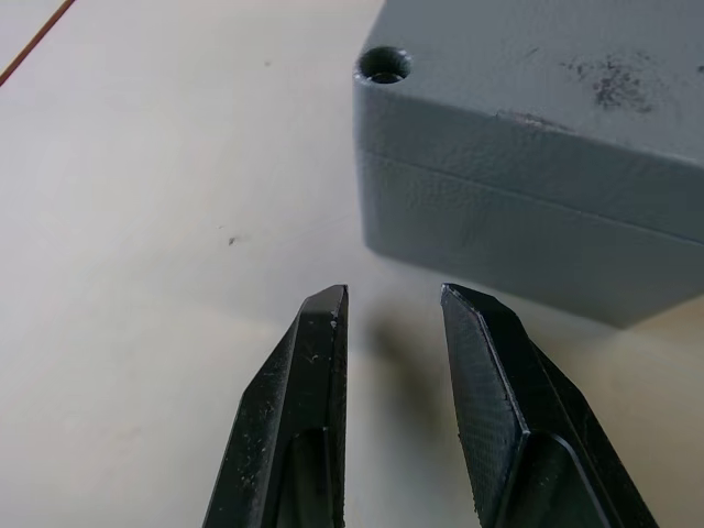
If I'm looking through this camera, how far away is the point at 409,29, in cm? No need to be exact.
Roughly 7 centimeters
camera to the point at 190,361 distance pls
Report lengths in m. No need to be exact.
Roughly 0.10 meters
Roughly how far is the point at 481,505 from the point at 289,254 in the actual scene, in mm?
Roughly 71 millimeters
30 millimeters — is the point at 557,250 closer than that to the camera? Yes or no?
No
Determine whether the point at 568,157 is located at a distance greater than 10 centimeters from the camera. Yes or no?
No
